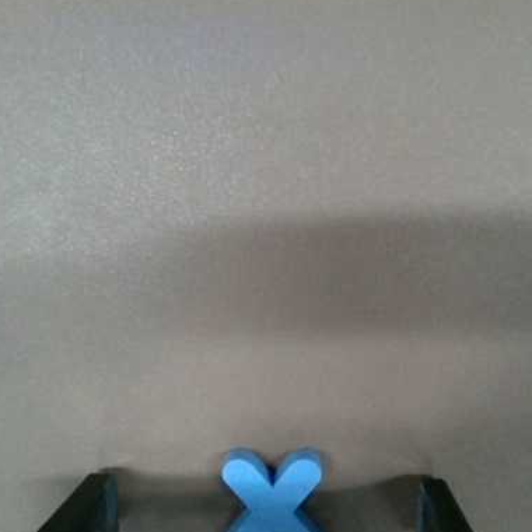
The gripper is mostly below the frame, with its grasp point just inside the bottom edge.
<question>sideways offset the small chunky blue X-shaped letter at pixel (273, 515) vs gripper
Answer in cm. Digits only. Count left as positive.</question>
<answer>-0.3</answer>
